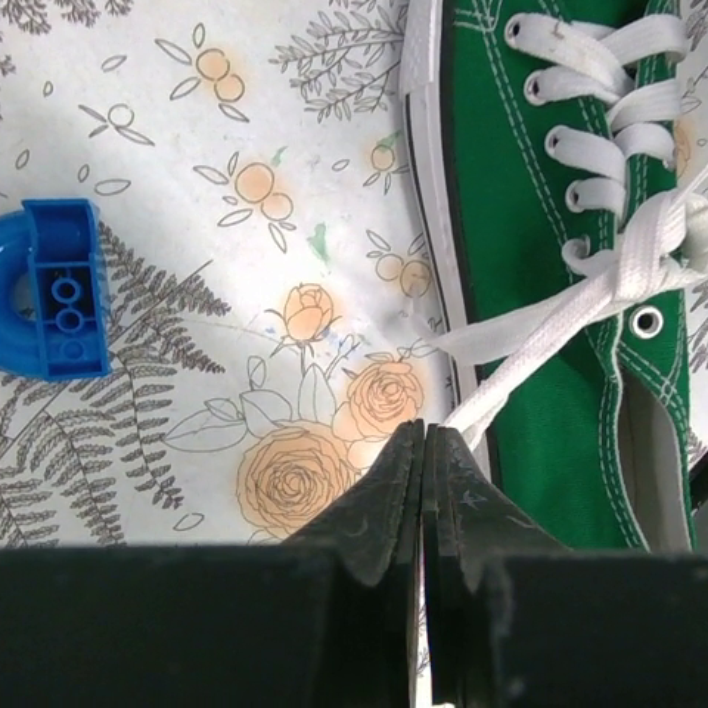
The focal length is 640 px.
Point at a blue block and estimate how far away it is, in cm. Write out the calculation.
Pixel: (36, 244)
Edge pixels: (20, 211), (32, 376)
Size in pixels = √((32 - 20)² + (376 - 211)²) = 165 px
True size ≈ 4.6 cm
Depth = focal length × true size / size in pixels = 640 × 4.6 / 165 = 17.8 cm
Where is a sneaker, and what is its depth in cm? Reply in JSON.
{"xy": [536, 80], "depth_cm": 18.6}
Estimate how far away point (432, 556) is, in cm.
7.5
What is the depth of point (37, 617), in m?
0.03
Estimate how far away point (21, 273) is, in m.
0.18
